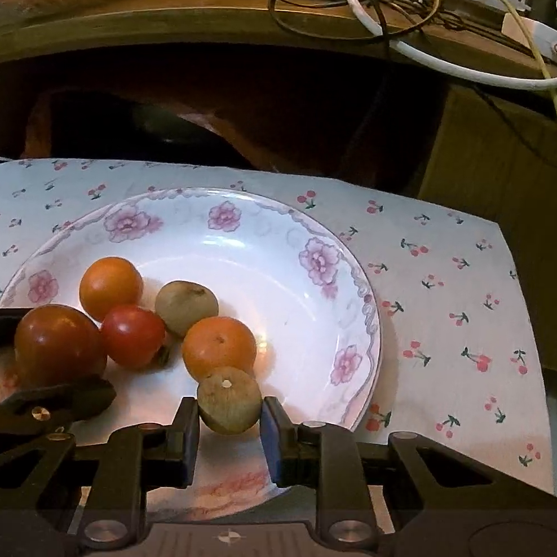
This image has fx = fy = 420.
Query: If a sheet were pulled sideways across the picture so it covered the brownish-green round fruit at (230, 399) before the dark red tomato at (58, 344), which side would it come from, right or left?
Result: right
Query: Imagine wiping the image blank with a sideways stroke beginning at the left border. Does the cherry-print cloth at (453, 305) vanish ahead of the centre point?
Result: no
Query: Once the picture is given a quarter turn to the right, is the small red tomato at (131, 335) positioned higher or lower than the brownish-green round fruit at (230, 399)?
Result: higher
